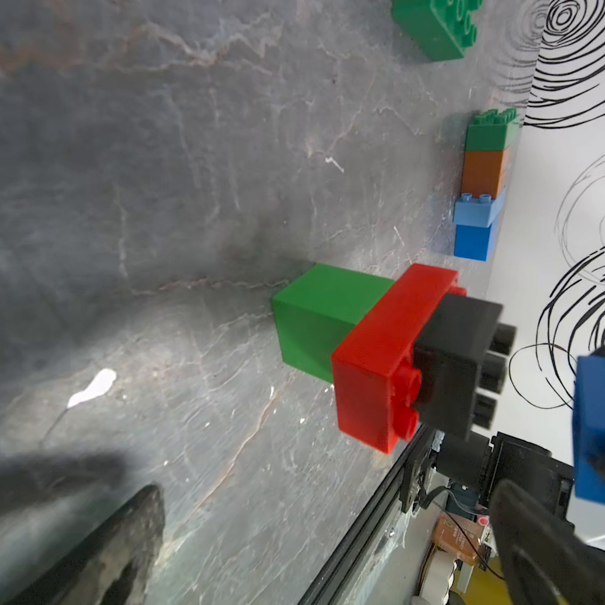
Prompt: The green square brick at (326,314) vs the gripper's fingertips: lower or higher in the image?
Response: higher

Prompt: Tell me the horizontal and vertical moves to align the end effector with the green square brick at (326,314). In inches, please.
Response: right: 0.0 inches, then up: 1.2 inches

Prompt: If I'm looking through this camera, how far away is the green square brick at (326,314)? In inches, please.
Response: 4.7 inches

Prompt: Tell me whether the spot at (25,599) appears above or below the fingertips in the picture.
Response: below

